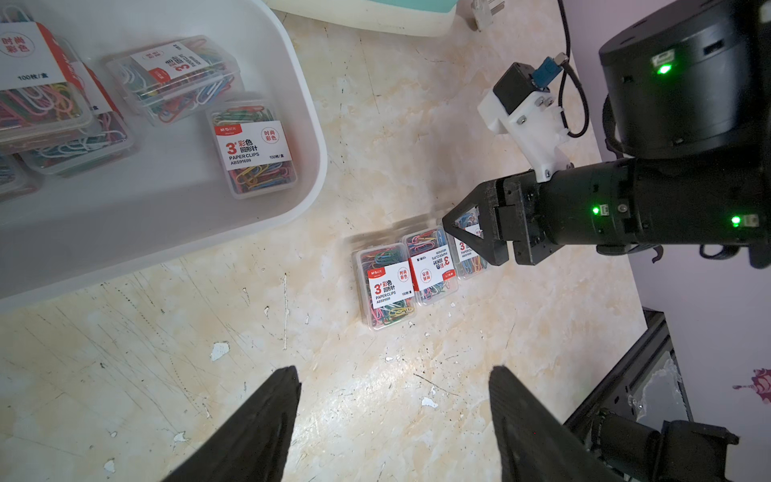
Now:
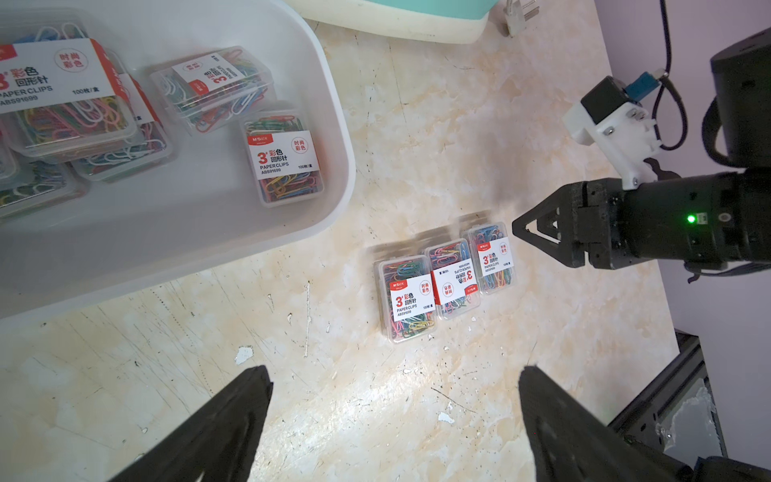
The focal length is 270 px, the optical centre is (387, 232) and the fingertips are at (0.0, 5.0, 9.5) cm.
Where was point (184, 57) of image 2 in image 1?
[144, 46]
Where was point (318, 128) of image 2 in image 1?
[289, 119]
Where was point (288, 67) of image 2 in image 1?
[255, 58]
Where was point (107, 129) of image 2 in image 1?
[59, 117]
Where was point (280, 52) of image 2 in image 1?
[248, 42]
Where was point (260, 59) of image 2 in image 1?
[225, 48]
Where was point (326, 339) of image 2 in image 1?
[305, 330]
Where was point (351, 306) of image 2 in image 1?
[330, 297]
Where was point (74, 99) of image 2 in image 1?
[20, 86]
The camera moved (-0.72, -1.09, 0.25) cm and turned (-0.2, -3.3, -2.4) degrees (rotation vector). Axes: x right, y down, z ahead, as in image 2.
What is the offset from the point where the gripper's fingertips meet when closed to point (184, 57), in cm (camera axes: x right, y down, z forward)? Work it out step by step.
Same point in image 1: (144, 46)
Lens distortion: small
Without the rotation = (144, 46) rotated by (0.2, 3.3, 2.4) degrees = (178, 44)
Shift in y = 44 - 57 = -13 px
Pixels from centre = 44 - 232 = -188 px
Depth = (focal length · move down - pixels from centre · move ahead) / shift = (270 · (-1.09) - (-188) · 0.25) / (-13) = (-294.3 - (-47)) / (-13) = -247.3 / (-13) = 19.0 cm
Right of the camera ≈ -14.4 cm
Down from the camera ≈ -11.6 cm
Offset = (right, down, depth) - fingertips = (-14.4, -11.6, 19.0) - (0.0, 5.0, 9.5) = (-14.4, -16.6, 9.5) cm
Between the fingers? no
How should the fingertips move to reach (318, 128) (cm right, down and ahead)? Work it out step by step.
Same point in image 1: (289, 119)
Lens distortion: small
Without the rotation = (289, 119) rotated by (0.2, 3.3, 2.4) degrees = (311, 116)
Shift in y = 116 - 128 = -12 px
Pixels from centre = 116 - 232 = -116 px
Depth = (focal length · move down - pixels from centre · move ahead) / shift = (270 · (-1.09) - (-116) · 0.25) / (-12) = (-294.3 - (-29)) / (-12) = -265.3 / (-12) = 22.1 cm
Right of the camera ≈ -5.7 cm
Down from the camera ≈ -8.0 cm
Offset = (right, down, depth) - fingertips = (-5.7, -8.0, 22.1) - (0.0, 5.0, 9.5) = (-5.7, -13.0, 12.6) cm
Between the fingers? no
